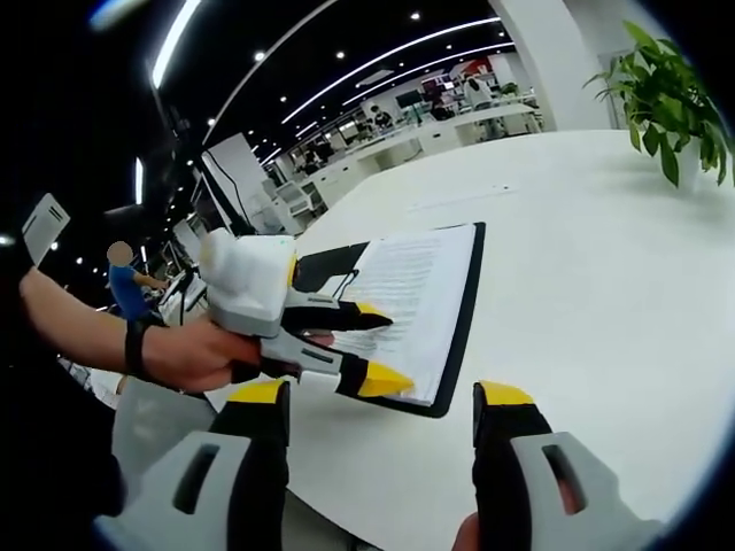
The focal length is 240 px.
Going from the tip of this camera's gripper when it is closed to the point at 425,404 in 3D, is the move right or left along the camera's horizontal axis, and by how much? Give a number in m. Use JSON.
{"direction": "right", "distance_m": 0.040}

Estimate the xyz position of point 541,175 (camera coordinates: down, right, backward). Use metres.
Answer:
(-0.242, 0.377, -0.422)

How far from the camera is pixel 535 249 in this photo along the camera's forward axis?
275 mm

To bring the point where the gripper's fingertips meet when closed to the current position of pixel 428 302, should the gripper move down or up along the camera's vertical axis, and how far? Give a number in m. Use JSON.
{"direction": "up", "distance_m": 0.036}

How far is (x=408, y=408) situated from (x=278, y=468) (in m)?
0.146

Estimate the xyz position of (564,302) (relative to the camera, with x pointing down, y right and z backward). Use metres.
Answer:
(0.023, 0.198, -0.199)

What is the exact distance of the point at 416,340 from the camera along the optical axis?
9.79 inches

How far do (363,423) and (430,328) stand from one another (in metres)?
0.121

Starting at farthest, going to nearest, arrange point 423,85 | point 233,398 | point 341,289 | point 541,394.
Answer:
point 423,85, point 341,289, point 541,394, point 233,398

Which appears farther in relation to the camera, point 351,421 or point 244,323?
point 351,421

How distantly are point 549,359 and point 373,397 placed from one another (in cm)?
17.5

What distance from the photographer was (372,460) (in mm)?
173

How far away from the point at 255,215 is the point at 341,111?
3334 millimetres

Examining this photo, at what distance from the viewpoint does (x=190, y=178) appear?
3.913m

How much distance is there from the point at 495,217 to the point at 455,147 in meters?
2.068

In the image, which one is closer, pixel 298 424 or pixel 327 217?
pixel 298 424

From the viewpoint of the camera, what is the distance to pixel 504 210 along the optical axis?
15.02 inches

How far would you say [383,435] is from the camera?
0.624 ft

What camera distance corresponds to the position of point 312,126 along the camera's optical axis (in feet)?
15.752

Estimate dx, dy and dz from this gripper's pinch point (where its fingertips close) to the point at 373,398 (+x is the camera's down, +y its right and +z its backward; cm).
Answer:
(5.8, -0.7, -10.1)

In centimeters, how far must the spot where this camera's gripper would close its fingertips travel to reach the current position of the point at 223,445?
8.9

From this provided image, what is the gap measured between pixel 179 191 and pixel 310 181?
3.847 metres

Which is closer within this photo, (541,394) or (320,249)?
(541,394)

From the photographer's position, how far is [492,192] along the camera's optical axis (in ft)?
1.501

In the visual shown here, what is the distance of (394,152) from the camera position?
132.13 inches

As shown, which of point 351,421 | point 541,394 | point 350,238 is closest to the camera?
point 541,394

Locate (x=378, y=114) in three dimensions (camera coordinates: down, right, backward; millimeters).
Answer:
(-4084, 43, -4936)
